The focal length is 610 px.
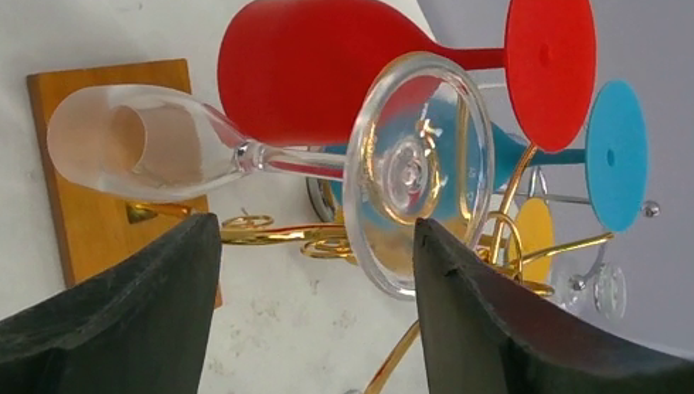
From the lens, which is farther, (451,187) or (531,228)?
(531,228)

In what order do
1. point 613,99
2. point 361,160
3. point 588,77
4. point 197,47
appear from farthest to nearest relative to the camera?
point 197,47 > point 613,99 > point 588,77 > point 361,160

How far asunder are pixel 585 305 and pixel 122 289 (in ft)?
1.733

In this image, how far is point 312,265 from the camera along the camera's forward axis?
0.642 m

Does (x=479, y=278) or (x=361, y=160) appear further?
(x=361, y=160)

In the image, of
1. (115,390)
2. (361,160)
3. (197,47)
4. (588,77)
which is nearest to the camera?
(115,390)

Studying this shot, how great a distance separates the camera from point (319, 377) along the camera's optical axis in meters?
0.665

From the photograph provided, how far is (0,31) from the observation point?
39.9cm

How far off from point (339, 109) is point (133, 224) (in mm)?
243

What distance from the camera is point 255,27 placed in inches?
12.02

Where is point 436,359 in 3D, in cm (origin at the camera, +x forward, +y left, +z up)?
(11.6, -1.7, -3.0)

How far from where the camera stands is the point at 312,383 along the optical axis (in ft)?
2.150

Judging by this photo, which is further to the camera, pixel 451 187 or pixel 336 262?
pixel 336 262

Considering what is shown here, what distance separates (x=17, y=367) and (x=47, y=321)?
26mm

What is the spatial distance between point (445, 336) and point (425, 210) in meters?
0.078

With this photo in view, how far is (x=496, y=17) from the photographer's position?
714 mm

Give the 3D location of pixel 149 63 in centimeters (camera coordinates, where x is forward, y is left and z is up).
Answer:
(46.4, 15.2, 10.3)

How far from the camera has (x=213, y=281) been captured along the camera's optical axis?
14.3 centimetres

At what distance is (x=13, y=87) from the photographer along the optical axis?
0.409m

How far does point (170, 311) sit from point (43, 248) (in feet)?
1.236

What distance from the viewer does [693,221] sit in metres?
0.818

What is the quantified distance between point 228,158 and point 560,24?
14.3 centimetres

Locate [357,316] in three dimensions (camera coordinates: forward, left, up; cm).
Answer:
(70.4, -1.2, -13.4)
